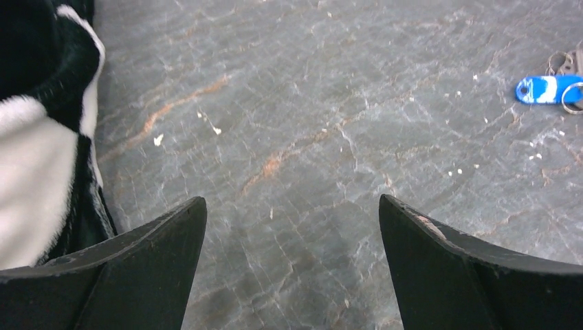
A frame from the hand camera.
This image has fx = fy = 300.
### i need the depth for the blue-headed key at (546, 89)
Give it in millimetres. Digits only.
230

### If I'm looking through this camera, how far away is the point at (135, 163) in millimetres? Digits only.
226

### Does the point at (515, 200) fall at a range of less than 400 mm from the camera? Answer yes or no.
Yes

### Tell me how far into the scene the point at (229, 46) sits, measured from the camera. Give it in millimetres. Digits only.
291

